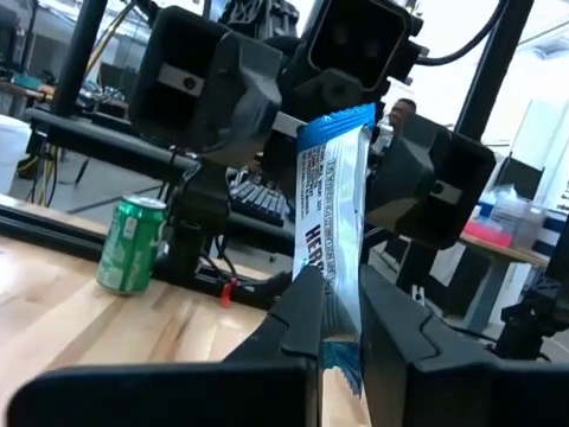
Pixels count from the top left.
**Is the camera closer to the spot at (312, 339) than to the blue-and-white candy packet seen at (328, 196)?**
yes

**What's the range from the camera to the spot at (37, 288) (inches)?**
17.9

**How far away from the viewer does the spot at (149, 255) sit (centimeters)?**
50.5

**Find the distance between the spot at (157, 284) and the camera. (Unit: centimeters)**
56.5

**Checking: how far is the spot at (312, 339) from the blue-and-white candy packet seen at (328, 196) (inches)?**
2.4

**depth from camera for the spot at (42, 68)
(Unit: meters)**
3.412

